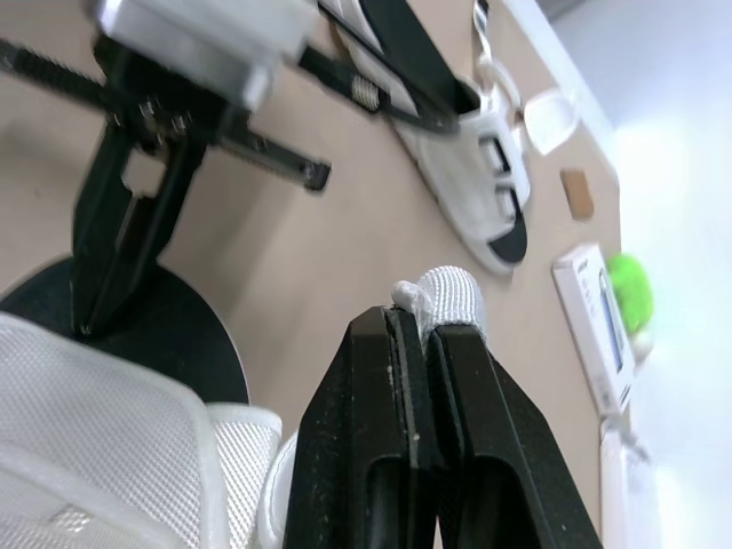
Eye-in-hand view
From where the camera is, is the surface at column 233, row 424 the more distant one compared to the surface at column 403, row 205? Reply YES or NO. NO.
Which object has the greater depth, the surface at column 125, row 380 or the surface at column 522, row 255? The surface at column 522, row 255.
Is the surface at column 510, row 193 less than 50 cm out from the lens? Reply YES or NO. YES.
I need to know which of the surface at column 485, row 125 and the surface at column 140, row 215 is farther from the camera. The surface at column 485, row 125.
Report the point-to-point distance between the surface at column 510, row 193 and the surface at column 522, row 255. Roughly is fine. 9 cm.
